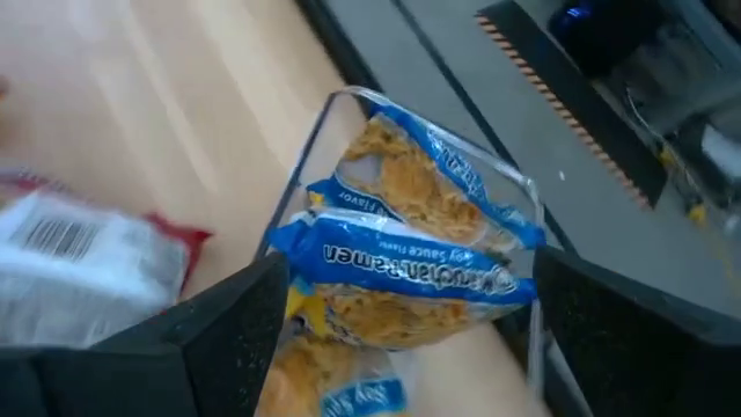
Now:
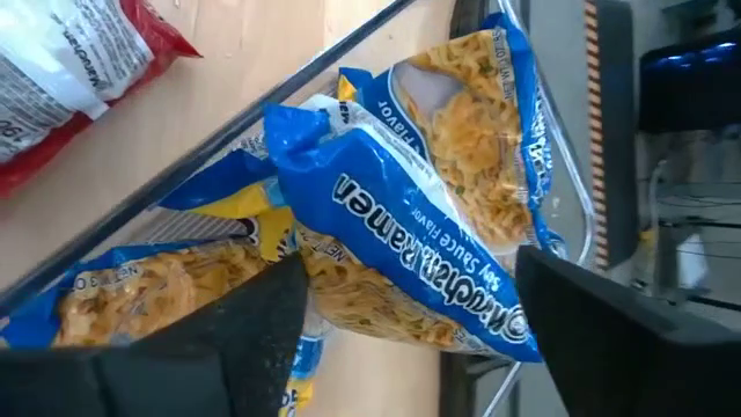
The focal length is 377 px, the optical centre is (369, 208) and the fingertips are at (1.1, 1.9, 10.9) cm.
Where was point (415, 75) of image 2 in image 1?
[350, 166]
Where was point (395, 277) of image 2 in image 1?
[393, 288]
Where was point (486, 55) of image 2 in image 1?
[382, 130]
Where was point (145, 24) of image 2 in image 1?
[176, 235]
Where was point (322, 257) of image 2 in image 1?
[342, 298]
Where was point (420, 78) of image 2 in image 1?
[354, 165]
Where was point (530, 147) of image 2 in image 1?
[447, 164]
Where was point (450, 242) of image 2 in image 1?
[417, 250]
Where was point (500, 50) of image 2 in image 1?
[388, 123]
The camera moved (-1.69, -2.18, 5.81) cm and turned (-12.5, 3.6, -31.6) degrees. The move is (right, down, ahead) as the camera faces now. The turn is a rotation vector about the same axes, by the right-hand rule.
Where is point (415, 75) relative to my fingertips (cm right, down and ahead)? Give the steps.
In image 1: (350, 166)
Lens distortion: small
With the camera's turn undone = (350, 166) rotated by (12.5, -3.6, 31.6) degrees = (375, 73)
Disparity in x = 375 - 415 = -40 px
Pixels from centre = 375 - 369 = 6 px
Depth = (focal length * move right - pixels from centre * move ahead) / disparity = (377 * (-1.69) - 6 * 5.81) / (-40) = (-637.13 - 34.86) / (-40) = -671.99 / (-40) = 16.8 cm
Right of the camera = (x - centre x) * depth / focal length = (415 - 369) * 16.8 / 377 = 2.0 cm
Down from the camera = (y - centre y) * depth / focal length = (75 - 208) * 16.8 / 377 = -5.9 cm
Offset = (right, down, depth) - fingertips = (2.0, -5.9, 16.8) - (1.1, 1.9, 10.9) = (0.9, -7.8, 5.9) cm
Between the fingers? no
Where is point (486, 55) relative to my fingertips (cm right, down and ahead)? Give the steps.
In image 1: (382, 130)
Lens distortion: small
With the camera's turn undone = (382, 130) rotated by (12.5, -3.6, 31.6) degrees = (424, 57)
Disparity in x = 424 - 486 = -62 px
Pixels from centre = 424 - 369 = 55 px
Depth = (focal length * move right - pixels from centre * move ahead) / disparity = (377 * (-1.69) - 55 * 5.81) / (-62) = (-637.13 - 319.55) / (-62) = -956.68 / (-62) = 15.4 cm
Right of the camera = (x - centre x) * depth / focal length = (486 - 369) * 15.4 / 377 = 4.8 cm
Down from the camera = (y - centre y) * depth / focal length = (55 - 208) * 15.4 / 377 = -6.2 cm
Offset = (right, down, depth) - fingertips = (4.8, -6.2, 15.4) - (1.1, 1.9, 10.9) = (3.7, -8.1, 4.5) cm
Between the fingers? no
